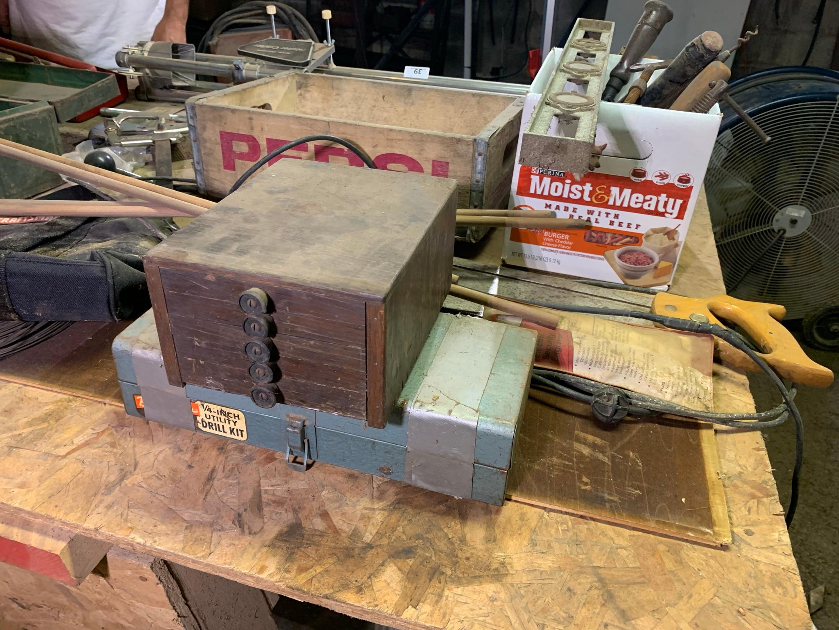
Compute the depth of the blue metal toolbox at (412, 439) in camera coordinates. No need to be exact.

around 62 cm

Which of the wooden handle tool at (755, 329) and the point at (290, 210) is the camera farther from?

the wooden handle tool at (755, 329)

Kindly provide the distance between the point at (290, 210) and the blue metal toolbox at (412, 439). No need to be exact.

around 22 cm

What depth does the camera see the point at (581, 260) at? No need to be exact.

around 92 cm

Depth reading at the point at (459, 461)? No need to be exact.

around 62 cm

